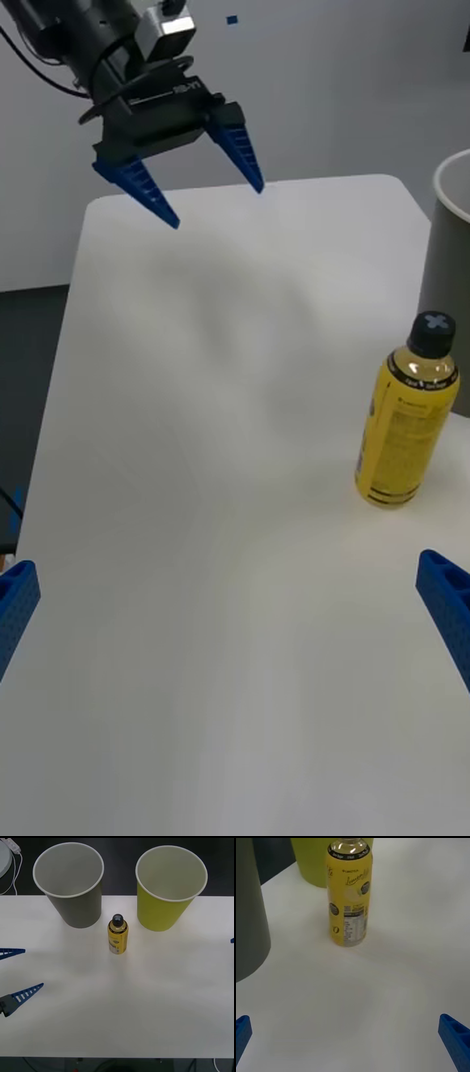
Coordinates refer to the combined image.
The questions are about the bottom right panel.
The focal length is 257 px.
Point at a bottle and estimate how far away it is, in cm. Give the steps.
Position in the image: (348, 879)
Edges: (327, 878), (371, 878)
Apparent size = 371 − 327 = 44 px
Physical size ≈ 5.9 cm
Distance = focal length × physical size / apparent size = 257 × 5.9 / 44 = 34.5 cm
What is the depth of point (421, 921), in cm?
47.6
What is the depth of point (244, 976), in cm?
38.8
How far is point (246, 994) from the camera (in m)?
0.375
